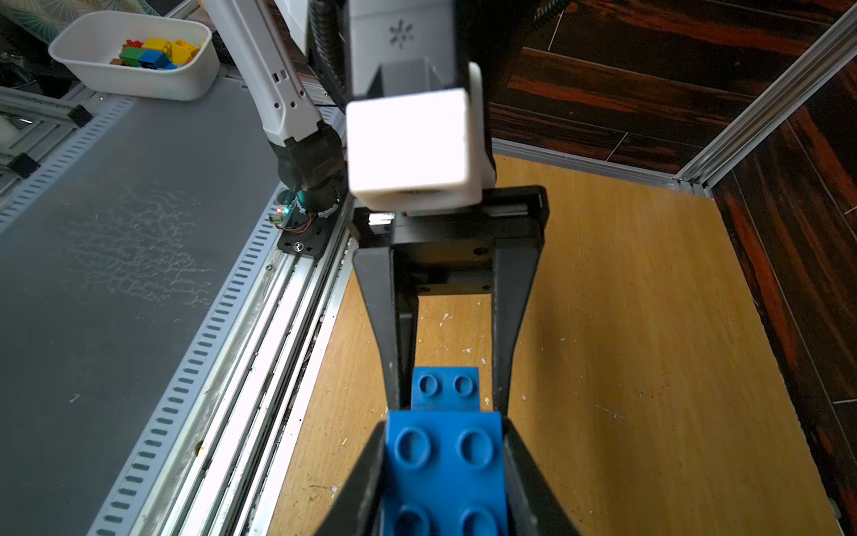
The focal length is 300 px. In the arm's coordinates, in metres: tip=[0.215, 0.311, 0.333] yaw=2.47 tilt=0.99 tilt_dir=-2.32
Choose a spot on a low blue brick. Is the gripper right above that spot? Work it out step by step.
Low blue brick: at (445, 387)
Where the gripper would land: (435, 436)
Gap right in the image ≈ 0.003 m
Gap up in the image ≈ 0.014 m
Image right, in the arm's axes = (cos(yaw), sin(yaw)) = (cos(2.47), sin(2.47)) = (-0.783, 0.622)
Image up, in the arm's axes = (-sin(yaw), cos(yaw)) = (-0.622, -0.783)
Move = gap right × image right + gap up × image up = 0.003 × (-0.783, 0.622) + 0.014 × (-0.622, -0.783) = (-0.011, -0.009) m
Target = tip + move = (0.215, 0.311) + (-0.011, -0.009) = (0.204, 0.302) m
Distance to move = √((-0.011)² + (-0.009)²) = 0.014 m
Lined up (within 0.02 m)? 0.014 < 0.02, so yes
